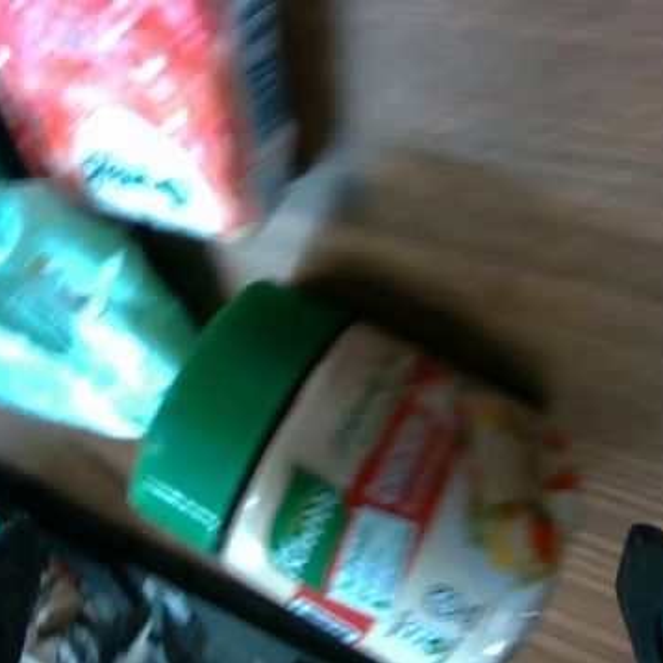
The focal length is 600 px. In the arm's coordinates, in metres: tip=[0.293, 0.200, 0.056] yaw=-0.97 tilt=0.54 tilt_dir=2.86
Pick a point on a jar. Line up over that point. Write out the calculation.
Jar: pixel (369, 482)
Going straight down, the gripper lands at: (457, 295)
Offset right in the picture ≈ -0.001 m
Offset up in the picture ≈ -0.008 m
Picture right, in the arm's axes = (cos(yaw), sin(yaw)) = (cos(-0.97), sin(-0.97)) = (0.565, -0.825)
Picture up, in the arm's axes = (-sin(yaw), cos(yaw)) = (0.825, 0.565)
Move = offset right × picture right + offset up × picture up = -0.001 × (0.565, -0.825) + (-0.008) × (0.825, 0.565) = (-0.007, -0.004) m
Goal = tip + move = (0.293, 0.200) + (-0.007, -0.004) = (0.286, 0.196) m
Length of the move = √((-0.007)² + (-0.004)²) = 0.008 m
Lined up already (within 0.02 m)? 0.008 < 0.02, so yes
